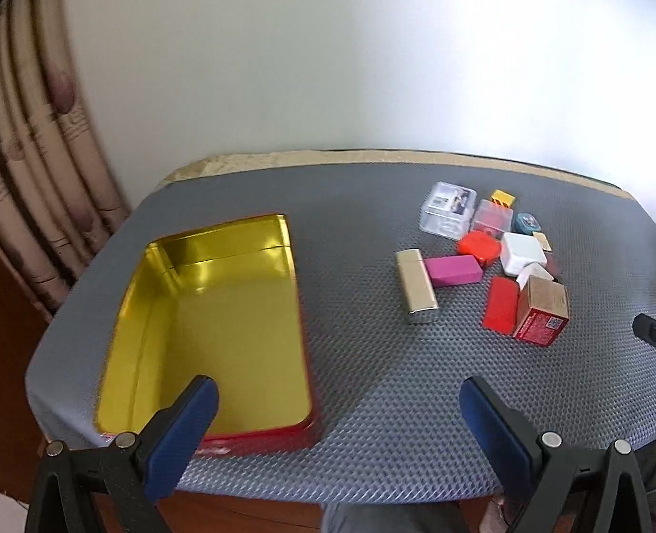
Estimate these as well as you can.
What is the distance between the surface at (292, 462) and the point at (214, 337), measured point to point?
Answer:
Roughly 14.7 centimetres in a straight line.
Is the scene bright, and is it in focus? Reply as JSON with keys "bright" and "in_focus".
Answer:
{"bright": true, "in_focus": true}
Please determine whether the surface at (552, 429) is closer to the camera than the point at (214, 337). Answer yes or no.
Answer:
yes
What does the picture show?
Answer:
Two black gripper arms with blue pads reach over a grey-covered table holding an empty gold-lined tray and a cluster of small boxes and containers.
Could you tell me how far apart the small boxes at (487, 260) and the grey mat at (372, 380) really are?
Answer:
That's roughly 18.2 centimetres.
